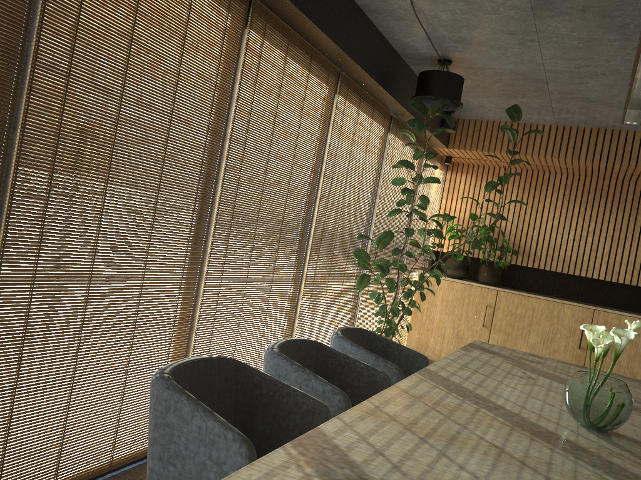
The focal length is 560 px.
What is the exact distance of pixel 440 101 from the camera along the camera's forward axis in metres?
5.33

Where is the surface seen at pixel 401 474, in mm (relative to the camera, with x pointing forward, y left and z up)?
(1696, -248, -716)

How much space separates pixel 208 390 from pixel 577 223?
7.11 metres

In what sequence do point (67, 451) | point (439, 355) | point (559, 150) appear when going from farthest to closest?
1. point (439, 355)
2. point (559, 150)
3. point (67, 451)

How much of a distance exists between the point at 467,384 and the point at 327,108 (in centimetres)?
277

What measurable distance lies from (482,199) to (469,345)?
15.1 feet

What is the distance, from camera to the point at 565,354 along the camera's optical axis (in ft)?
24.3

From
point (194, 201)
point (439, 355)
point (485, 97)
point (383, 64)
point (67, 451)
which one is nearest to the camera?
point (67, 451)

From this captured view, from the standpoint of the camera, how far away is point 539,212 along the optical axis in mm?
8212

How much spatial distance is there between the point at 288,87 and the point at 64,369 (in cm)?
256

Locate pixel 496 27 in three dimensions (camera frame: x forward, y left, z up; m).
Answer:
(4.49, -1.42, 1.72)

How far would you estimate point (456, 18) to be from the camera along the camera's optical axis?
4457 millimetres

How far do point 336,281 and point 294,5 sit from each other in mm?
2830

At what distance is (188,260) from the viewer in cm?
368

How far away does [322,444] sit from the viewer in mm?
1824

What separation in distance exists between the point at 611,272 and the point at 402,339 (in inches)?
123

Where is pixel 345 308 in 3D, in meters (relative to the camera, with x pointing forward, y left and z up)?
(6.35, -0.29, -0.78)

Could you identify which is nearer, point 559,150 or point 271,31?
point 271,31

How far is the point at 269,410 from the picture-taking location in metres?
2.64

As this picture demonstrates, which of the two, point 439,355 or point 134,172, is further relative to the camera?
point 439,355

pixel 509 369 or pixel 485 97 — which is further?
pixel 485 97

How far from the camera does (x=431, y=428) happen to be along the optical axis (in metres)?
2.18

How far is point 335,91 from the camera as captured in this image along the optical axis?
502 cm
